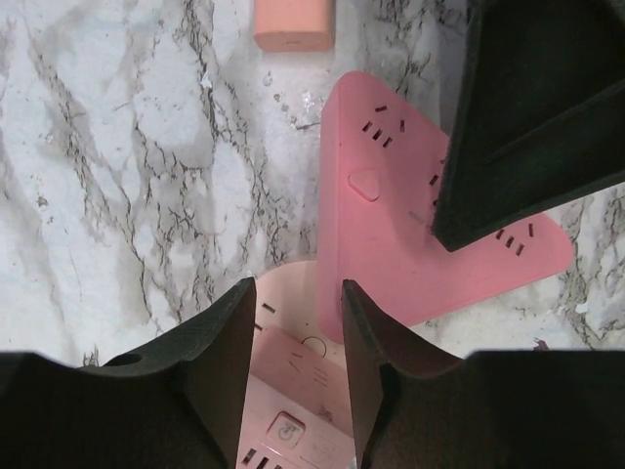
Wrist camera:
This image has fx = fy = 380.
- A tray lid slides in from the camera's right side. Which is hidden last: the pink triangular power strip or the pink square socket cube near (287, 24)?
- The pink square socket cube.
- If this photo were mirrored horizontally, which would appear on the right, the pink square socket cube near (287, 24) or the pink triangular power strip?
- The pink square socket cube.
